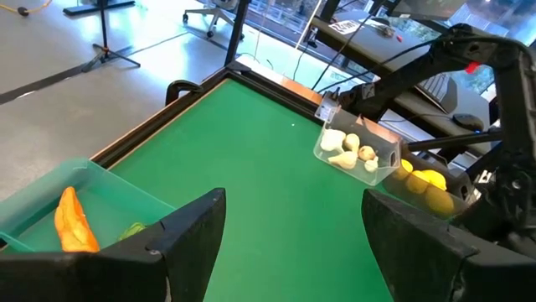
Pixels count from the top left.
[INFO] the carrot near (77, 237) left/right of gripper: left
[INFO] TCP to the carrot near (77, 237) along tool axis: 18.9 cm
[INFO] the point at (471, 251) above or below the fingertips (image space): below
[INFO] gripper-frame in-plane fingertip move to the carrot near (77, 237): left by 25.8 cm, down by 16.3 cm
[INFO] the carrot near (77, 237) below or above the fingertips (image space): below
